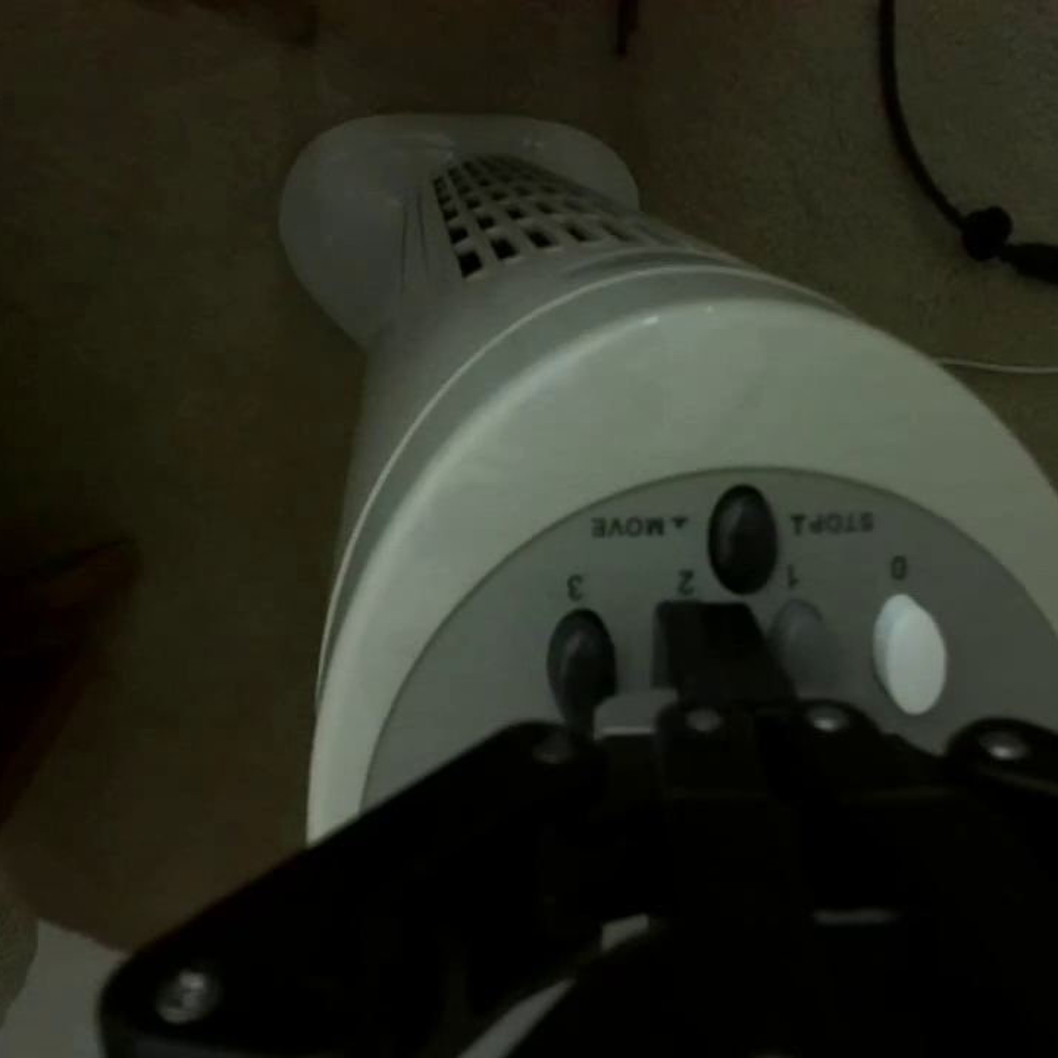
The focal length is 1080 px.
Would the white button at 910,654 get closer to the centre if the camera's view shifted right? yes
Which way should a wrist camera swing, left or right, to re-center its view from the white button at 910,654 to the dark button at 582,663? left
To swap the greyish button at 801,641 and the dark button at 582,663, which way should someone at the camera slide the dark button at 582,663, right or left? right
